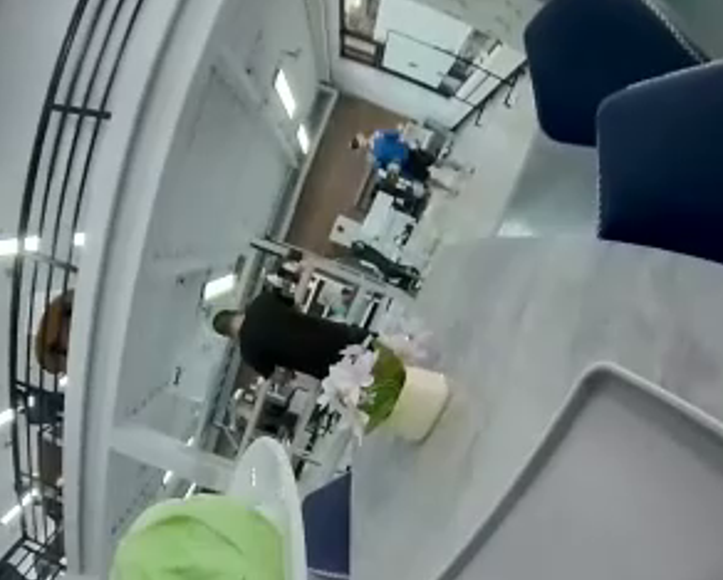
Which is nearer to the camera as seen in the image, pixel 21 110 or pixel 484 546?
pixel 484 546

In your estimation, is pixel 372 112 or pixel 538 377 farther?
pixel 372 112

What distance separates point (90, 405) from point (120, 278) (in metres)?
1.26

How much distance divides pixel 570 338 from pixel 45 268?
4102 mm

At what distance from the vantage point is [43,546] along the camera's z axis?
3.10m

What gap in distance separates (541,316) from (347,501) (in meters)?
0.76

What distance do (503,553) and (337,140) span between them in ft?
24.57

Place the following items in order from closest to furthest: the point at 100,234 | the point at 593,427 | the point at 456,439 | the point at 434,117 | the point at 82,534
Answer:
the point at 593,427 → the point at 456,439 → the point at 100,234 → the point at 82,534 → the point at 434,117

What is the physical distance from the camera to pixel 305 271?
2826mm

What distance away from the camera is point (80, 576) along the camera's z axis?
9.725 ft

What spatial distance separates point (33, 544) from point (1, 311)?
3.60 meters

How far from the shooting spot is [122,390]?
117.12 inches

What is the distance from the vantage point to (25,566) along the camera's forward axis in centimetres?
291.1

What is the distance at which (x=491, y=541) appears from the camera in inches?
12.21

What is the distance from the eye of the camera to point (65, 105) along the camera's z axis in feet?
8.60

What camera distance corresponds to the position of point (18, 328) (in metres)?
2.84

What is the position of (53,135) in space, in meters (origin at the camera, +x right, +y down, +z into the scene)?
(-2.533, -1.553, 2.686)

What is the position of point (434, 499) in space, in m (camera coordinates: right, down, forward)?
(0.117, 0.296, 0.489)

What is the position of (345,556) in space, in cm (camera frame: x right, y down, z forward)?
(-1.9, 61.7, 73.1)

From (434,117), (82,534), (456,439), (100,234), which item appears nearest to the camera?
(456,439)

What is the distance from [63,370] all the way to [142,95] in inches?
109.93

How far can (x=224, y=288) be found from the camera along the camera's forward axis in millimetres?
4650

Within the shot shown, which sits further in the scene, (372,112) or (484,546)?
(372,112)
